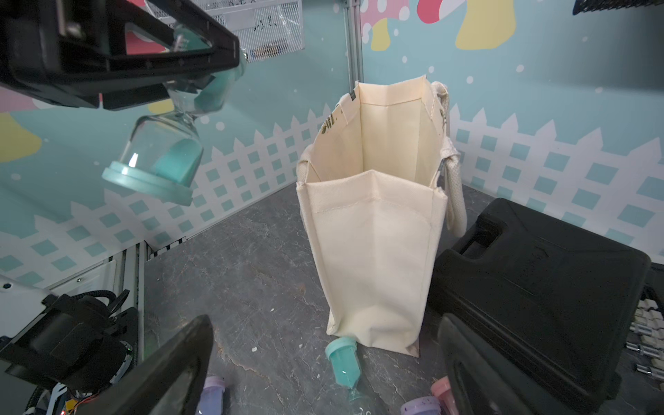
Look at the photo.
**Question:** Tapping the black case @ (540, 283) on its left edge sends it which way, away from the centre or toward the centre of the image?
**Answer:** away from the centre

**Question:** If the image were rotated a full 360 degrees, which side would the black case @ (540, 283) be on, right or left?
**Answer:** right

